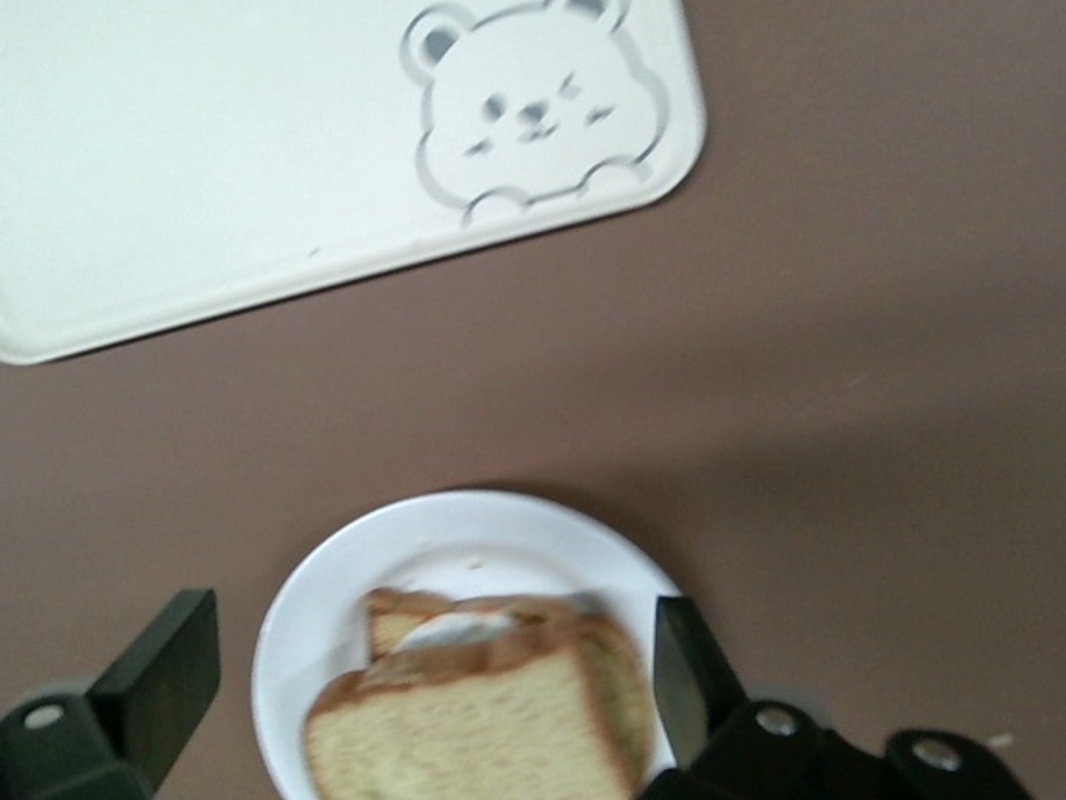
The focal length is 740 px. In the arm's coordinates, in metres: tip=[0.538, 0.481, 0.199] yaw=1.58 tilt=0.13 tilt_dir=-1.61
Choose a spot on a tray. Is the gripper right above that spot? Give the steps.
Tray: pixel (177, 100)
Where the gripper would land: (520, 419)
Error right in the image: about -0.166 m
Error up in the image: about 0.157 m
Image right, in the arm's axes = (cos(yaw), sin(yaw)) = (cos(1.58), sin(1.58)) = (-0.009, 1.000)
Image up, in the arm's axes = (-sin(yaw), cos(yaw)) = (-1.000, -0.009)
Move = error right * image right + error up * image up = -0.166 * (-0.009, 1.000) + 0.157 * (-1.000, -0.009) = (-0.156, -0.167) m
New position = tip + move = (0.538, 0.481) + (-0.156, -0.167) = (0.382, 0.314) m
Distance to move = sqrt((-0.156)^2 + (-0.167)^2) = 0.229 m
Lined up (within 0.02 m)? 0.229 >= 0.02, so no
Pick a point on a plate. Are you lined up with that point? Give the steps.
Plate: pixel (459, 541)
Where the gripper would land: (520, 419)
Error right in the image: about -0.029 m
Error up in the image: about -0.057 m
Image right, in the arm's axes = (cos(yaw), sin(yaw)) = (cos(1.58), sin(1.58)) = (-0.009, 1.000)
Image up, in the arm's axes = (-sin(yaw), cos(yaw)) = (-1.000, -0.009)
Move = error right * image right + error up * image up = -0.029 * (-0.009, 1.000) + (-0.057) * (-1.000, -0.009) = (0.057, -0.028) m
New position = tip + move = (0.538, 0.481) + (0.057, -0.028) = (0.595, 0.453) m
Distance to move = sqrt(0.057^2 + (-0.028)^2) = 0.064 m
Lined up (within 0.02 m)? 0.064 >= 0.02, so no
